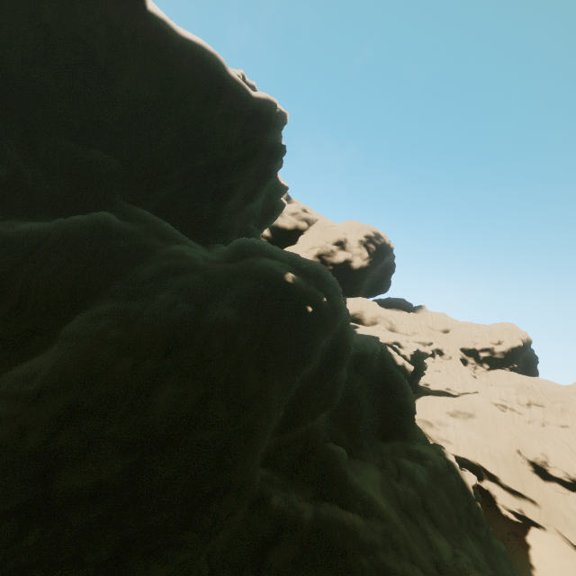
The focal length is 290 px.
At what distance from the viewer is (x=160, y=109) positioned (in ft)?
83.1

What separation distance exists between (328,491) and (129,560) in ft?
38.2

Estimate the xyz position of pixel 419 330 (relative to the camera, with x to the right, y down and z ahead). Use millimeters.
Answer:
(34536, 11198, 75438)

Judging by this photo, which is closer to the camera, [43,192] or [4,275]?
[4,275]

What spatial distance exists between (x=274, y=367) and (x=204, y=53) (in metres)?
28.5

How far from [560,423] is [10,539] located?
6369cm

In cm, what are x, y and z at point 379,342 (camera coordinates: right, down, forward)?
(1069, 637, 3369)

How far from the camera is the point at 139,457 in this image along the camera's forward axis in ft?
37.3

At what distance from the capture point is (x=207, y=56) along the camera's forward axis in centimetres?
2608

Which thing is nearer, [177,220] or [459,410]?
[177,220]

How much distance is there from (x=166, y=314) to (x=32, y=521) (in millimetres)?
9202

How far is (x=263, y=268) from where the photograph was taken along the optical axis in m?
16.6

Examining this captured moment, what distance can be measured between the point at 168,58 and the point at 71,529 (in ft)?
107

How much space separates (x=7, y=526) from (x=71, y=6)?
30.7m

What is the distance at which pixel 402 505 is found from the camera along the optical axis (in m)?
20.6

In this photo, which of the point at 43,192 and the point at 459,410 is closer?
the point at 43,192

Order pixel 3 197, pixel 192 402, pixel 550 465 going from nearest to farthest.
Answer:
pixel 192 402
pixel 3 197
pixel 550 465

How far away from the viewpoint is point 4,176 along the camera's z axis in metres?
20.8

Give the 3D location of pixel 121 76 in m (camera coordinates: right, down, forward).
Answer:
(-13.84, -17.50, 23.88)

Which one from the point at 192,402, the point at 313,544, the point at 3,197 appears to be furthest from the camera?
the point at 3,197

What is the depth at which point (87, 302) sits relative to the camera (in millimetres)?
17016

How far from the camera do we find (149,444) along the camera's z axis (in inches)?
453

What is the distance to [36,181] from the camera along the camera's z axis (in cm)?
2130
